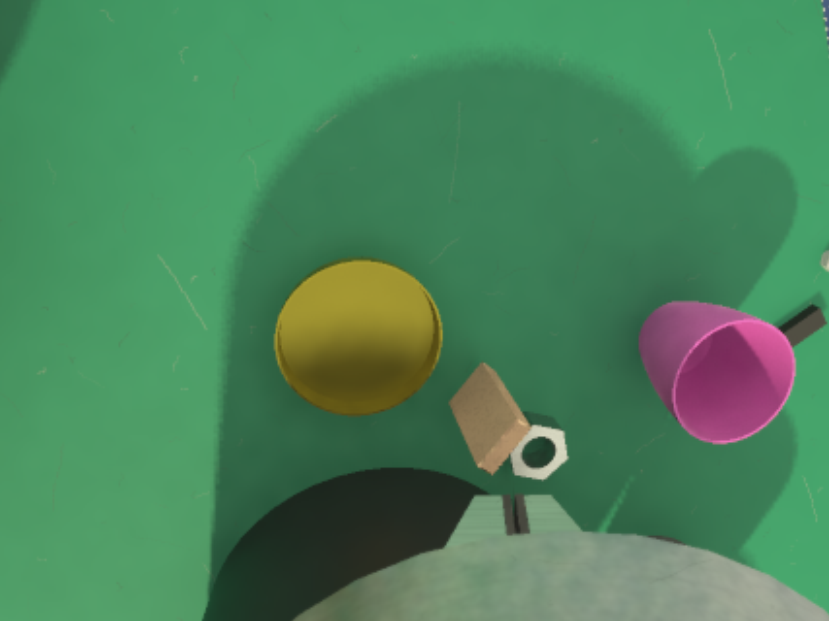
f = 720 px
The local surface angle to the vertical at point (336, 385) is 90 degrees.
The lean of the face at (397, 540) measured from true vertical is 6 degrees.
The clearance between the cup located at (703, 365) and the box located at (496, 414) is 59 millimeters.
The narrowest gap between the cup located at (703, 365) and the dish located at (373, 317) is 89 millimeters.
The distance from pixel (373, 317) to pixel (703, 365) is 157 millimeters.
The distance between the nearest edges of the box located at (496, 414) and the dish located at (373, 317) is 20 millimeters.
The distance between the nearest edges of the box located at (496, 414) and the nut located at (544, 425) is 23 millimeters.
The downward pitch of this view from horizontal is 68 degrees.
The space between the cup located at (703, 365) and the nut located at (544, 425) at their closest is 44 millimeters.
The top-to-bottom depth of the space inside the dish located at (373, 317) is 9 millimeters.
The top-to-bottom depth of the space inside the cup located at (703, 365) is 47 millimeters.
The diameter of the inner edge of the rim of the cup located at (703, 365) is 52 millimeters.
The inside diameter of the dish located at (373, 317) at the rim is 65 millimeters.
